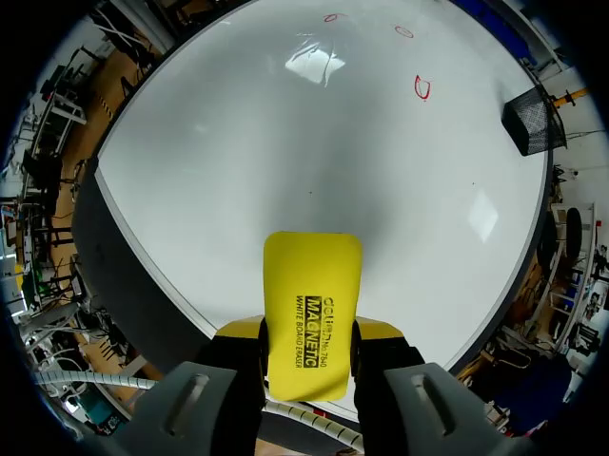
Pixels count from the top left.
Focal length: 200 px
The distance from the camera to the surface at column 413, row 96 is 15 cm.
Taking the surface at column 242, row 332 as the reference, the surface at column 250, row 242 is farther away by 9 cm.
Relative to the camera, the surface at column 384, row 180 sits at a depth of 16 cm.
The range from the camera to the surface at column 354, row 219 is 16 cm.
